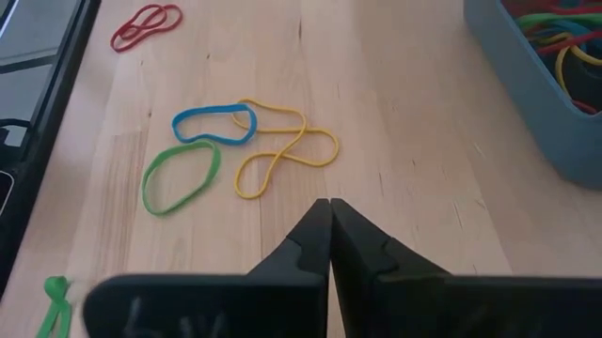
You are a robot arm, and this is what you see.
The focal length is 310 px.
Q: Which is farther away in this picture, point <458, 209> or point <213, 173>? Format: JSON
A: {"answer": "point <213, 173>"}
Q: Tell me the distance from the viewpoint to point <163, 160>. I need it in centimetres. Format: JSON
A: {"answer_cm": 23.7}
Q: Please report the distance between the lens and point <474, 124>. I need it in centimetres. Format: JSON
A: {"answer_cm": 20.8}
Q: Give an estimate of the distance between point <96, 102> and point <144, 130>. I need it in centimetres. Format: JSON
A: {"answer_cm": 7.1}
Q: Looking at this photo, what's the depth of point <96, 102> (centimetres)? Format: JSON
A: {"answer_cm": 28.1}
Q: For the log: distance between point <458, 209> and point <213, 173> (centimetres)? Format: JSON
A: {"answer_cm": 16.6}
